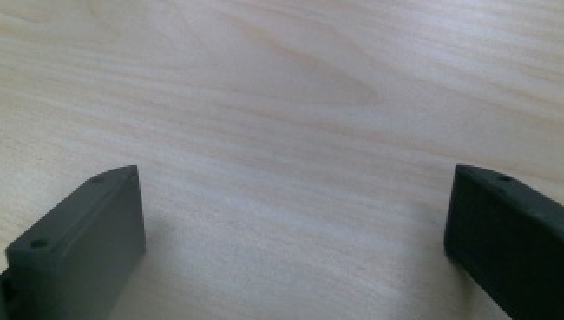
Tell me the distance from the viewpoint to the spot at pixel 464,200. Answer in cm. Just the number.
8.7
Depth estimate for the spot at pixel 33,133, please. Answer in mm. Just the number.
118
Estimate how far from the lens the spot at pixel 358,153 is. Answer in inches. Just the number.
4.8
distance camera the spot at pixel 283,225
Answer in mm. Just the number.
108
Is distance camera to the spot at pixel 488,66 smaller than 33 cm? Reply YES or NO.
YES
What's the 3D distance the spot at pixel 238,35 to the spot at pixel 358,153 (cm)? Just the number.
6.3
